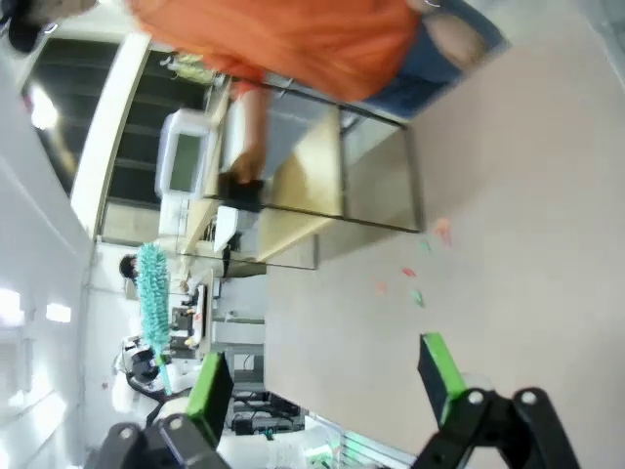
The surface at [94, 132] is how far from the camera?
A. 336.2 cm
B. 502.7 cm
B.
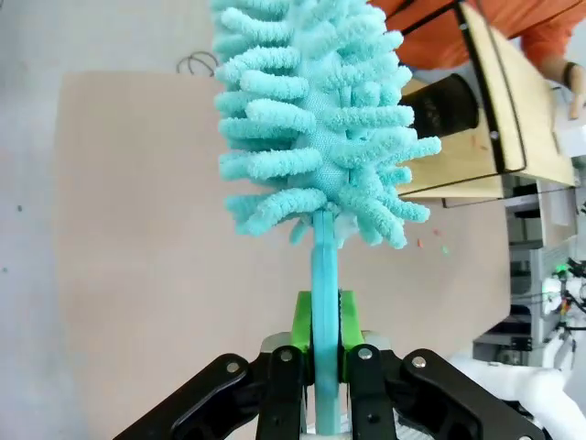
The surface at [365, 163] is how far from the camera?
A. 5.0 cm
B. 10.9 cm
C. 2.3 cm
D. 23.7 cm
B.
